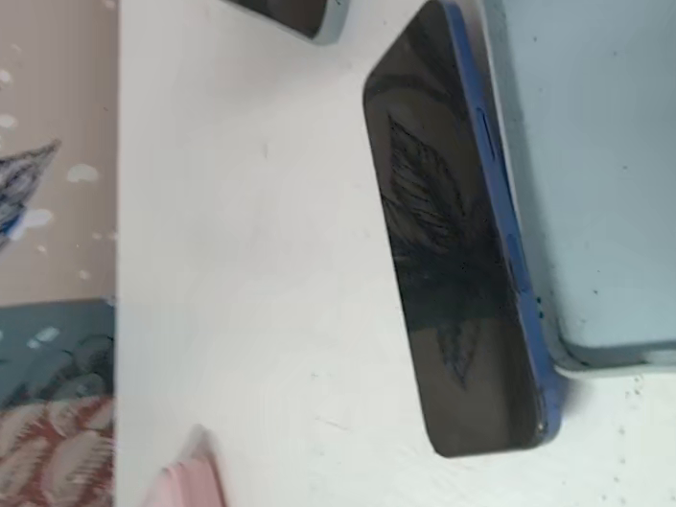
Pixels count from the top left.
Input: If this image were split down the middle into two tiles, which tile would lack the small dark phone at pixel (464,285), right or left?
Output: Left.
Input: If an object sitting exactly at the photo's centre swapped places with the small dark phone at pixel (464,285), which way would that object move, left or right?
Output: Right.
